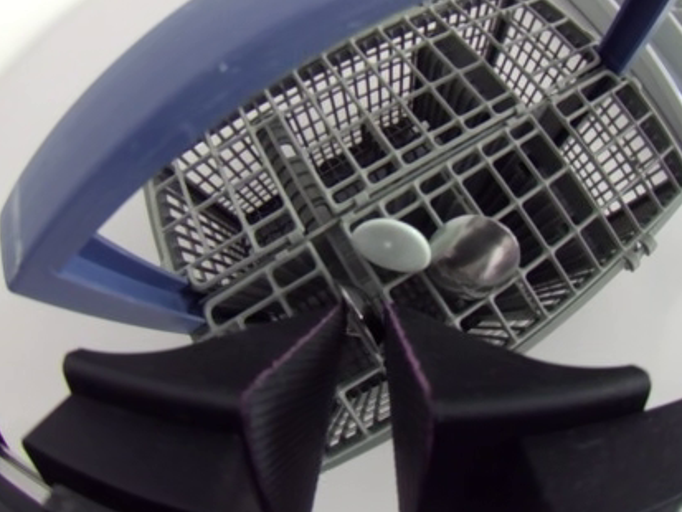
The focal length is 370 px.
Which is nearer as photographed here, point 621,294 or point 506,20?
point 506,20

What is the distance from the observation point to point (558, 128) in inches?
5.14

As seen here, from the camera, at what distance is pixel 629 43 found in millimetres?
104

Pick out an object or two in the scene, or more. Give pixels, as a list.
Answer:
- thin dark stem [364, 321]

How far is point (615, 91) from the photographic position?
12.5 centimetres

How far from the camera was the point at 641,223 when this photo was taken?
0.117 meters

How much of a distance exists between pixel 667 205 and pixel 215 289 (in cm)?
18.7

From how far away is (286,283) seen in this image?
0.131 meters

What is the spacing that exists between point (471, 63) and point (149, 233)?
0.259 meters

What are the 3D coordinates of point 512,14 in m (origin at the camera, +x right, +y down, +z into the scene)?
(0.081, -0.115, 0.138)

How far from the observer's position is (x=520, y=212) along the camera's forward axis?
4.78 inches

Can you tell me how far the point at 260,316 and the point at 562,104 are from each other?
0.147 m

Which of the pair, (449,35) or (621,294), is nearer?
(449,35)

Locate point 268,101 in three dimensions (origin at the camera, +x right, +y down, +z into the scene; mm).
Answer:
(-31, -63, 144)

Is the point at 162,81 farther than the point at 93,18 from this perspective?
No

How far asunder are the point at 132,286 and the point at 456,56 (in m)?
0.152

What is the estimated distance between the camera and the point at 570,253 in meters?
0.123

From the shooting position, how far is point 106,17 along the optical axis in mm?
346
